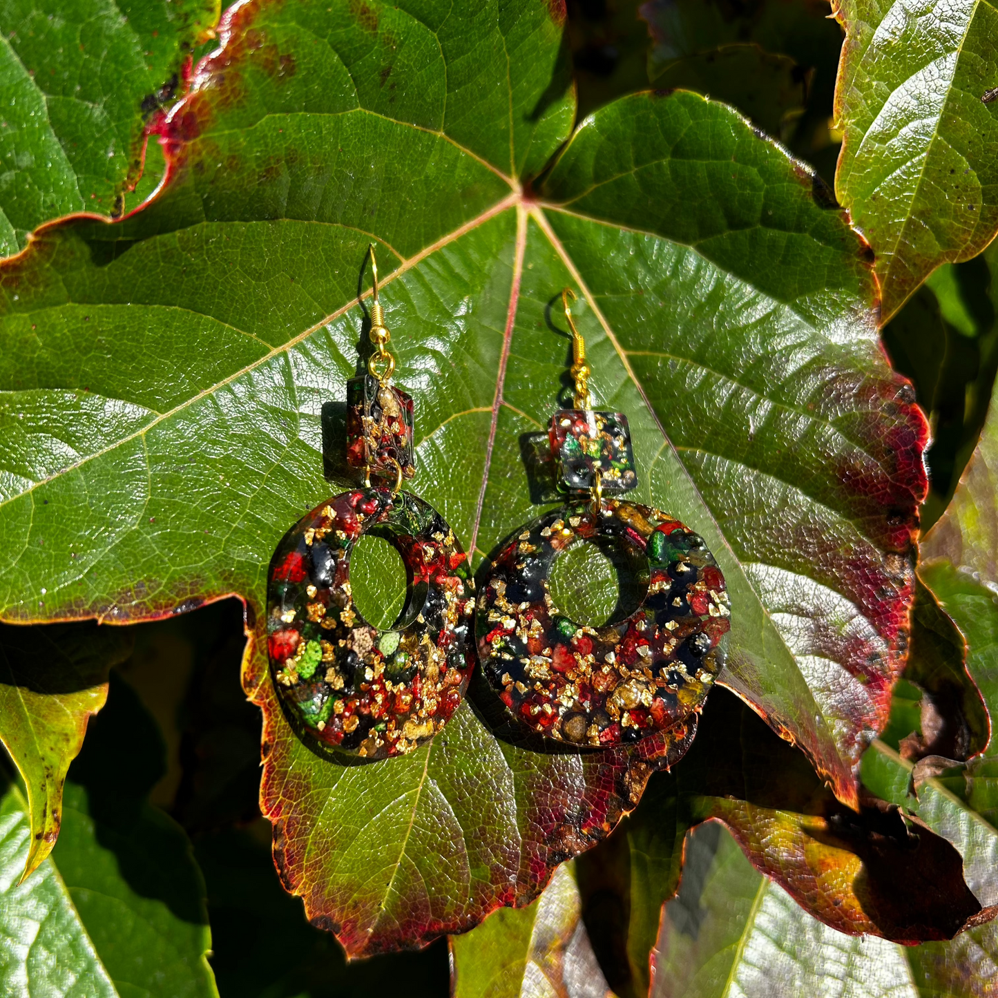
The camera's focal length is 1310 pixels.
Which item takes up more length in the real world, the square resin bead at x=378, y=426 or the pair of dangle earring at x=318, y=596?
A: the pair of dangle earring
B: the square resin bead
Answer: A
The gold ear wire hook at x=379, y=333, length end to end in metres?
Answer: 0.023 meters
